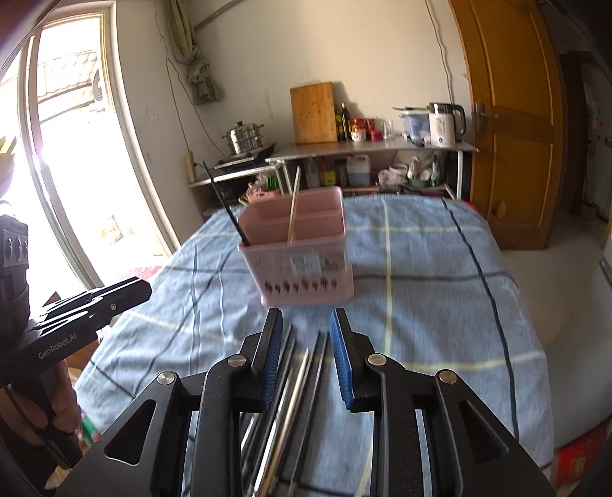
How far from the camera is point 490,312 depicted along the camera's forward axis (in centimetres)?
24.4

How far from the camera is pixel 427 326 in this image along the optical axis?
0.265 m

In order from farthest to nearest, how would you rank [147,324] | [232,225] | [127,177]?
[127,177]
[232,225]
[147,324]

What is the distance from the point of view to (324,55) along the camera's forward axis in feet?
3.818

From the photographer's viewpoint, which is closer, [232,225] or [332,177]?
[232,225]

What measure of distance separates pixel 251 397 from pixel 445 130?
4.272 ft

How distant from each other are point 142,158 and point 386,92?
5.349ft

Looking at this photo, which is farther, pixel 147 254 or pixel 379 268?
pixel 147 254

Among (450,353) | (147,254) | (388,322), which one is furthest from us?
(147,254)

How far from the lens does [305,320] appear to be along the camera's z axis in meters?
0.327

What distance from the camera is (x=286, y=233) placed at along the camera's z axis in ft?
1.098

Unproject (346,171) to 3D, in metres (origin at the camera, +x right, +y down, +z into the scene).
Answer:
(0.289, -0.589, 1.535)

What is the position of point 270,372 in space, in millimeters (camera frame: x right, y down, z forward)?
(-13, 44, 81)

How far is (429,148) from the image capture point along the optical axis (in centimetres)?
96.8

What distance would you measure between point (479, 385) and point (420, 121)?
1.400 m

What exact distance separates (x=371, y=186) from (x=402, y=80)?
810 millimetres

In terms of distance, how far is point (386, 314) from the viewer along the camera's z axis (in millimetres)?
299

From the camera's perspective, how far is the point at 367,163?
1.433 meters

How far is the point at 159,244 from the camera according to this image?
4.997ft

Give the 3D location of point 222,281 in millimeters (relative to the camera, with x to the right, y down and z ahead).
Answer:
(-158, 48, 438)

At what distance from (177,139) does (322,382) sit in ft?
5.615

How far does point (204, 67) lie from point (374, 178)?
159.9 centimetres

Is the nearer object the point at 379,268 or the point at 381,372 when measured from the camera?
the point at 381,372
